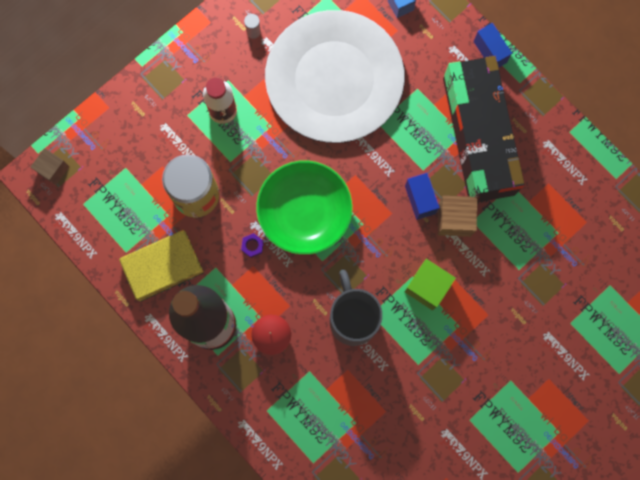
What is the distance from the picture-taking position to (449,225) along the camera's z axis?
1.390m

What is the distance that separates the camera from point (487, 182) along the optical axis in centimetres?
138.3

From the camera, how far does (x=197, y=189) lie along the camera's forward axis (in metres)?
1.340

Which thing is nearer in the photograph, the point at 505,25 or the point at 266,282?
the point at 266,282

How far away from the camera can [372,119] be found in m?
1.460

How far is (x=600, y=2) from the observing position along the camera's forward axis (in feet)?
8.028

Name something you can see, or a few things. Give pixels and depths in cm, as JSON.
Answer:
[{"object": "cube", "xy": [429, 284], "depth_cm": 137.3}, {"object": "bottle", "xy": [202, 317], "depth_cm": 118.2}]

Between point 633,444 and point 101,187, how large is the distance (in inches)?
36.15

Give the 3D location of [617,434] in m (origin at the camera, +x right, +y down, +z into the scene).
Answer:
(0.453, 0.296, 1.385)

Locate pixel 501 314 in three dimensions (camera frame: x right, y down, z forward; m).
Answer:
(0.283, 0.116, 1.418)

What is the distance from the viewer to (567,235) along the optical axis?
4.729 ft

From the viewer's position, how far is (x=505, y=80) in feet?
4.884

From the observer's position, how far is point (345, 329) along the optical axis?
55.47 inches

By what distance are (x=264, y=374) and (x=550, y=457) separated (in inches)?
17.81

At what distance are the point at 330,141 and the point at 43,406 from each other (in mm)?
1203

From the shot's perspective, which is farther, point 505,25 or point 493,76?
point 505,25

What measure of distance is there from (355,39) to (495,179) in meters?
0.334

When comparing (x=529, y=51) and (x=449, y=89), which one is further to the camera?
(x=529, y=51)
